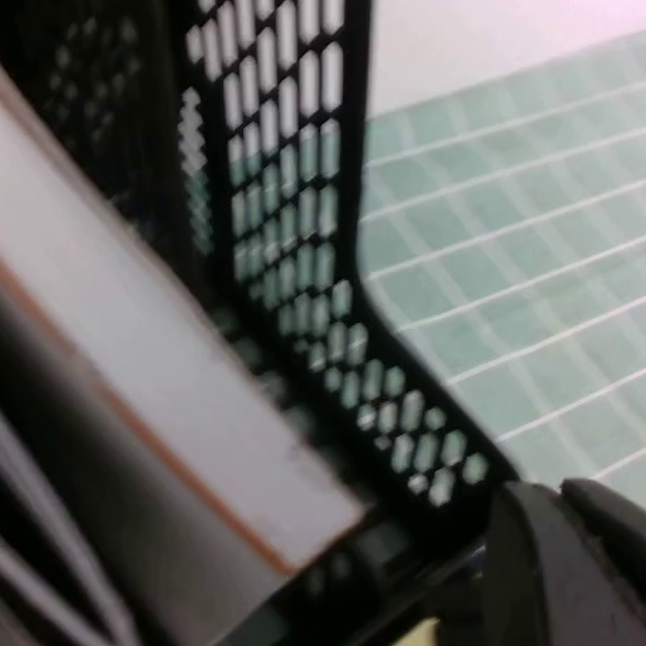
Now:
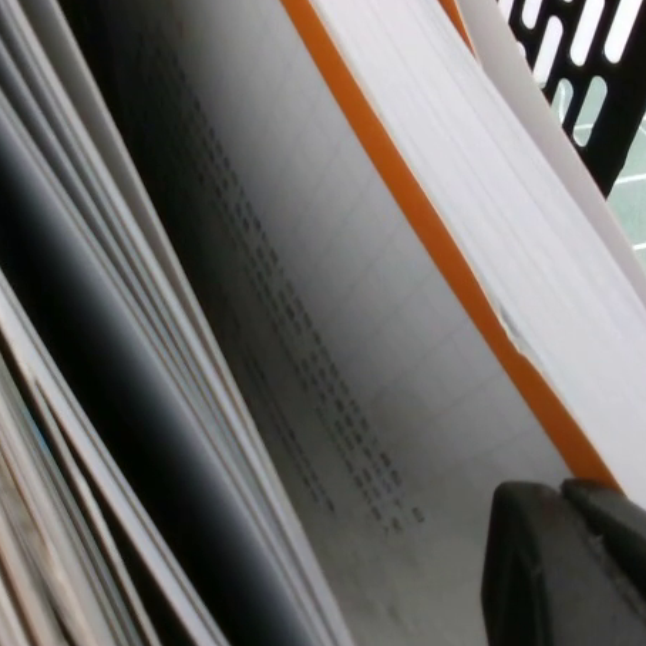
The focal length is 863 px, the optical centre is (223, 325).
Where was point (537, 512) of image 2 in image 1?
on the gripper
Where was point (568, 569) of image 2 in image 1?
on the gripper
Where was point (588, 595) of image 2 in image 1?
on the gripper
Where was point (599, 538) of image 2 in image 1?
on the gripper
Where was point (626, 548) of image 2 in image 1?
on the gripper
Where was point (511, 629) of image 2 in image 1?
on the gripper
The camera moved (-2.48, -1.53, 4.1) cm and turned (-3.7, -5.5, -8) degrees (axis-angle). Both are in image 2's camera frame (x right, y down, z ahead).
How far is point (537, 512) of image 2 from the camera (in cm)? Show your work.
In image 1: it moves with the camera, so can't triangulate
Depth by eye ≈ 10.2 cm
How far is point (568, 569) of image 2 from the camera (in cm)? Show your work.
In image 1: it moves with the camera, so can't triangulate
Depth by eye ≈ 8.9 cm
